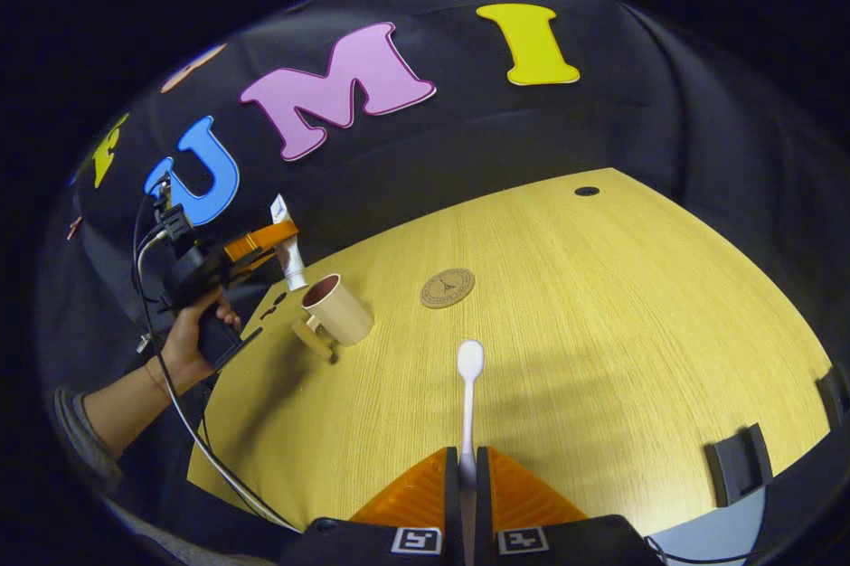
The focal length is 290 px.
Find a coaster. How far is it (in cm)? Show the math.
Position in the image: (448, 287)
Endpoints: (421, 301), (473, 275)
Size in the image = sqrt((473 - 421)^2 + (301 - 275)^2) = 58 px
True size: about 9.2 cm
Depth = focal length * true size / size in the image = 290 * 9.2 / 58 = 46.0 cm
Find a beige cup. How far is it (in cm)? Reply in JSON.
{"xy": [339, 315], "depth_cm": 40.2}
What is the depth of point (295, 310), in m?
0.62
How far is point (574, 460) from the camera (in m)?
0.20
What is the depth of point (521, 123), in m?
0.46
